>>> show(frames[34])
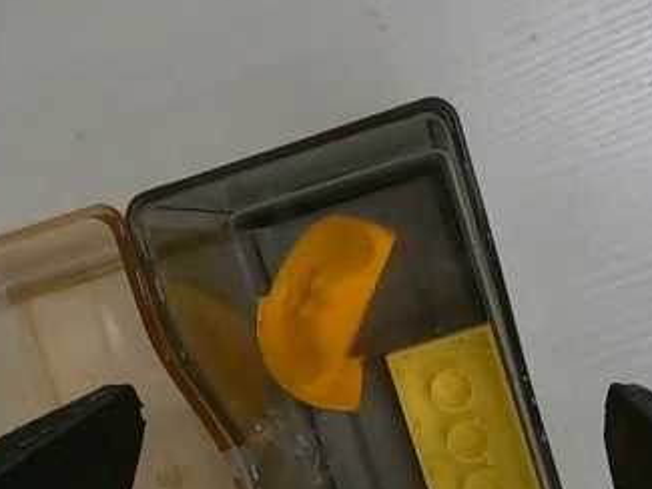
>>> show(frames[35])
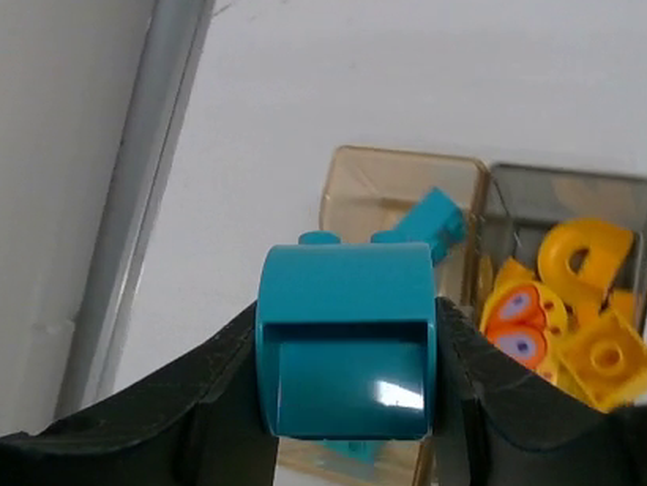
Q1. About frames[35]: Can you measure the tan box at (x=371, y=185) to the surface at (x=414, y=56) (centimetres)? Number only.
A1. 10.3

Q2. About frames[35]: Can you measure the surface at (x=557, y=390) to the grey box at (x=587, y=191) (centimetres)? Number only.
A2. 22.5

